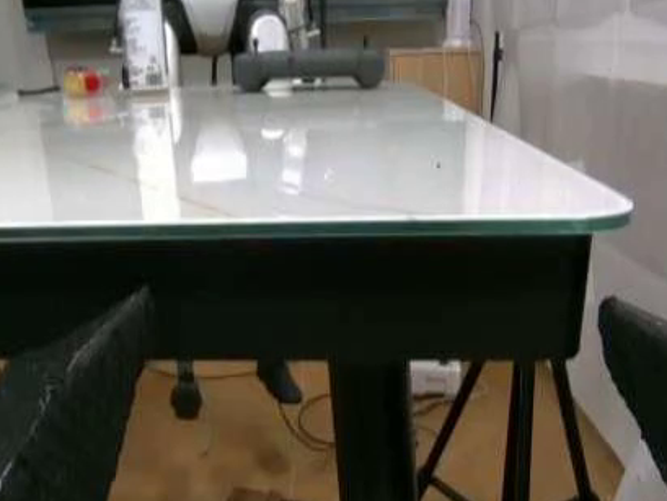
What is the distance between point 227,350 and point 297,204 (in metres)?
0.051

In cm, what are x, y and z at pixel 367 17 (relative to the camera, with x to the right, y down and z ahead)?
(15.0, -76.2, 236.2)

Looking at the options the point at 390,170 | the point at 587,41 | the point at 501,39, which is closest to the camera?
the point at 390,170

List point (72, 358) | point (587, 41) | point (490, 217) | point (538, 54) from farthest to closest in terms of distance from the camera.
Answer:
point (538, 54)
point (587, 41)
point (490, 217)
point (72, 358)

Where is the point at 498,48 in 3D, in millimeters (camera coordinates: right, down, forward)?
(636, -583, 2088)

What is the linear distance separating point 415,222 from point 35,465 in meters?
0.137

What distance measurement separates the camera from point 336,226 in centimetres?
18.9

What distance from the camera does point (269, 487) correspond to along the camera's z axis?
4.455ft

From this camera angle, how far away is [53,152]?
0.346 m

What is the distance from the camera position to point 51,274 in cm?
19.9

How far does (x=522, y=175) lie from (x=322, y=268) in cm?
10.6

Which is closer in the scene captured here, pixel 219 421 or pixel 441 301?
pixel 441 301

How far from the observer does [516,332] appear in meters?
0.204

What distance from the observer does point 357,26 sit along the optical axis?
2459 mm

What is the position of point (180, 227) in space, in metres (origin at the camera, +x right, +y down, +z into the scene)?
(-0.056, -0.006, 0.191)

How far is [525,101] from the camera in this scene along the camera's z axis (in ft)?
6.036

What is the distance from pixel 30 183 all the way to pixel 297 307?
15.8 centimetres

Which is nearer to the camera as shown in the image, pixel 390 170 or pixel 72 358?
pixel 72 358

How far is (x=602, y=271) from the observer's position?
53.04 inches

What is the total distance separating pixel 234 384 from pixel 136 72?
3.839ft

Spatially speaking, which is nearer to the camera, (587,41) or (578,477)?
(578,477)

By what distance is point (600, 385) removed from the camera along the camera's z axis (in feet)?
4.383

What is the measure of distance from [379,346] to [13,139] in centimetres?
35.5
